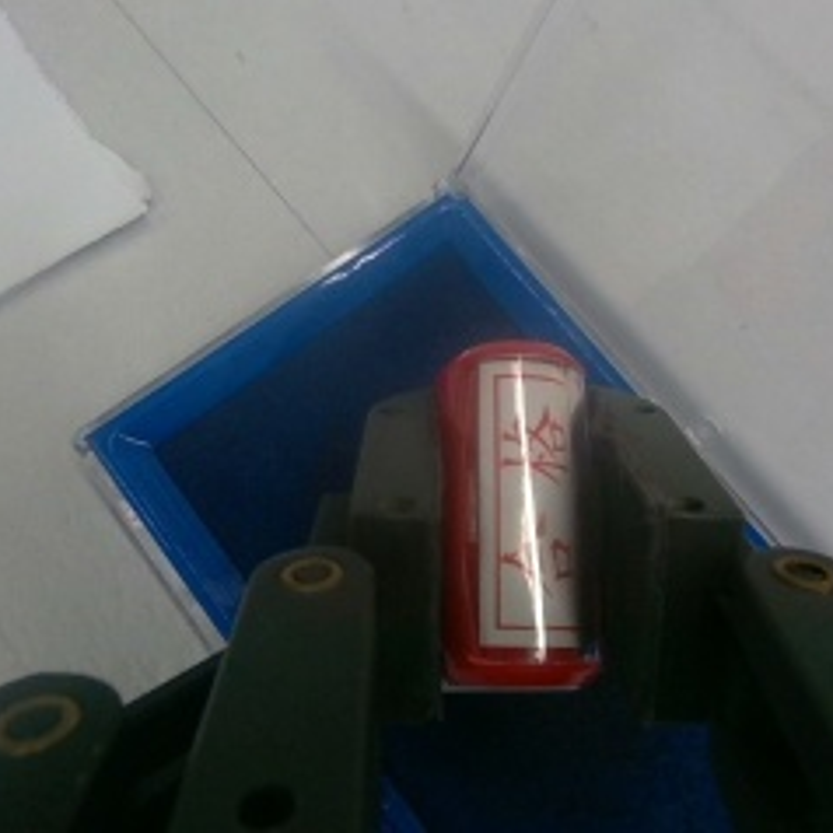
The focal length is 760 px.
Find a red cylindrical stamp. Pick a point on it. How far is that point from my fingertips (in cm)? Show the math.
Where the fingertips would meet: pixel (503, 456), depth ≈ 11.2 cm
Red cylindrical stamp: pixel (519, 642), depth ≈ 8.5 cm
Forward = object depth − fingertip depth = 8.5 − 11.2 = -2.7 cm
Right of the fingertips ≈ 0.0 cm
Down from the fingertips ≈ 1.9 cm
Distance = √(forward² + right² + down²) = √((-2.7)² + 0.0² + 1.9²) = 3.3 cm
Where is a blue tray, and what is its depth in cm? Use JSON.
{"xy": [225, 453], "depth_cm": 13.1}
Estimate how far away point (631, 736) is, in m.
0.124
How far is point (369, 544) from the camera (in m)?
0.076
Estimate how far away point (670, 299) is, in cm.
16.3
